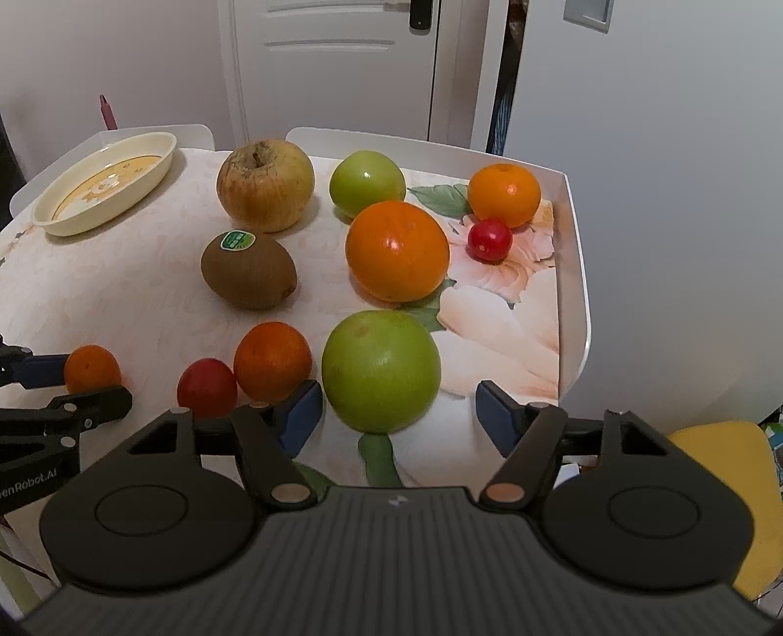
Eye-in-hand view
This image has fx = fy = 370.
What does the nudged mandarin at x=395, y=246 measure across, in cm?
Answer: 5.8 cm
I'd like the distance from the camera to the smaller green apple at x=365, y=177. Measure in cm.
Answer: 24.4 cm
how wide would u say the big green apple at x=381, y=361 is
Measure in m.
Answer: 0.049 m
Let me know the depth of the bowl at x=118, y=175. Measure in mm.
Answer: 333 mm
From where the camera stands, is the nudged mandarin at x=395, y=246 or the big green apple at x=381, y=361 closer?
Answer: the big green apple
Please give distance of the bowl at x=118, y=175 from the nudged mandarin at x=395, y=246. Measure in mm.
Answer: 390 mm
